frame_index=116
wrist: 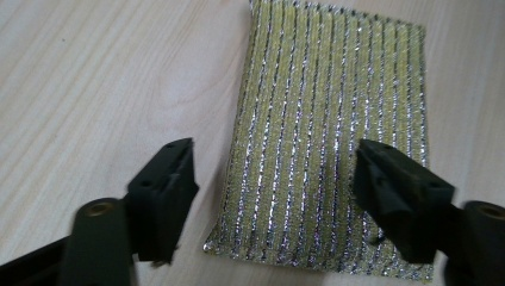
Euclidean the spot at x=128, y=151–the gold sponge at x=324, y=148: 9.4 centimeters
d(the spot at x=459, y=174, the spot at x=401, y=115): 3.9 centimeters
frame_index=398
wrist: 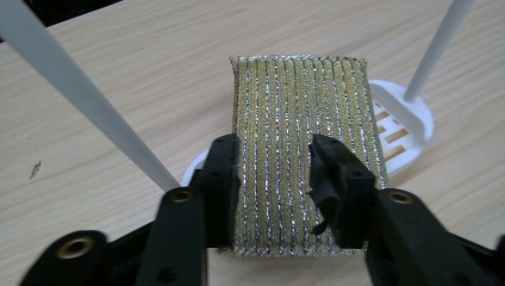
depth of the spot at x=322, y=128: 14.3 centimeters
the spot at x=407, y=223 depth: 6.0 centimeters
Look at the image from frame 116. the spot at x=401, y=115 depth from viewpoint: 13.2 centimeters
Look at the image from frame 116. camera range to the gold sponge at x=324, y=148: 12.2 centimeters
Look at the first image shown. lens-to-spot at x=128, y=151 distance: 12.4 centimeters
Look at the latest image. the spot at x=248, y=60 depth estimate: 16.7 centimeters
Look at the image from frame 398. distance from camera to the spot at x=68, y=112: 23.9 centimeters
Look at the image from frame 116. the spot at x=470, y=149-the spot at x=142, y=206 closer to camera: the spot at x=142, y=206
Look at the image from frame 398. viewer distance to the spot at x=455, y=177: 16.5 centimeters
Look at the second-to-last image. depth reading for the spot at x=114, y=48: 13.8 centimeters
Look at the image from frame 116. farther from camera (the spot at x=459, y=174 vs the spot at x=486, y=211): the spot at x=459, y=174
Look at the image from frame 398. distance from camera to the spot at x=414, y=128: 16.7 centimeters
